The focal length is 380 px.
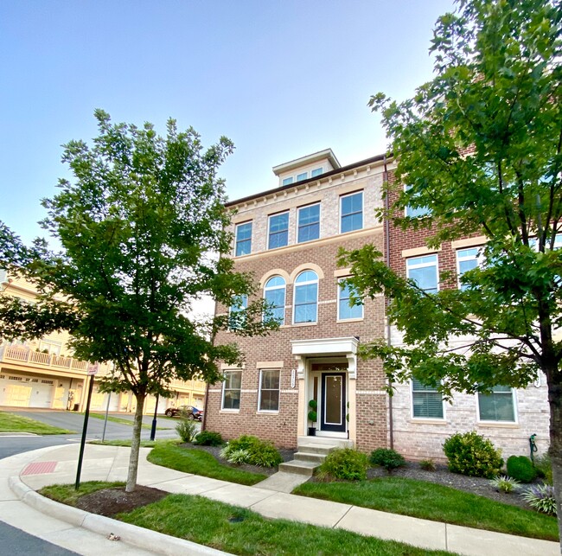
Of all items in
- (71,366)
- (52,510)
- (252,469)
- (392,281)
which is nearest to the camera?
(392,281)

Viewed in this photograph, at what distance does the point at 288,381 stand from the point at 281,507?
6.70 metres

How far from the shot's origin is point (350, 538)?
5.37 metres

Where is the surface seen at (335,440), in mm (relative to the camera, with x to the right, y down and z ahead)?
(1723, 5103, 11914)

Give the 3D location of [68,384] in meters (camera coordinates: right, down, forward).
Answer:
(-19.17, 9.61, 34.28)

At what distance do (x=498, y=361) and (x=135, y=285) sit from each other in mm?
6029

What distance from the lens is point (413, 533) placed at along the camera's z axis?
5871mm

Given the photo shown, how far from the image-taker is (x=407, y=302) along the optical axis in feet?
16.0

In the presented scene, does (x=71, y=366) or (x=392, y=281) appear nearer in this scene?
(x=392, y=281)

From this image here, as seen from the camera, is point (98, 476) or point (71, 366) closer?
point (98, 476)

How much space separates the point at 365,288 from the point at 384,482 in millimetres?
5700

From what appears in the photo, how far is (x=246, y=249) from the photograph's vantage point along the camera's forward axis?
16766 millimetres

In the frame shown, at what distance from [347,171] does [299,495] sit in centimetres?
1123

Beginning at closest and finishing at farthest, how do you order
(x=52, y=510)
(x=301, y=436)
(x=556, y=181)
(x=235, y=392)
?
(x=556, y=181)
(x=52, y=510)
(x=301, y=436)
(x=235, y=392)

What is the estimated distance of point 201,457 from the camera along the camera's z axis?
11.0 m

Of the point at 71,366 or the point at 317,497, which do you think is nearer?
the point at 317,497

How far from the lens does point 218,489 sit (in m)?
8.10

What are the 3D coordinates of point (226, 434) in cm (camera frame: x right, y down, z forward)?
(-210, 598, 1449)

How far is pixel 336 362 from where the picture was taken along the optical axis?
13578 mm

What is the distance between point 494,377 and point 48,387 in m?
36.9

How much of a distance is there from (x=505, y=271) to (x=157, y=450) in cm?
1215

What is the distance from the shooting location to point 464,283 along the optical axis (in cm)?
463

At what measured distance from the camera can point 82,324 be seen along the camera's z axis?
6137 millimetres
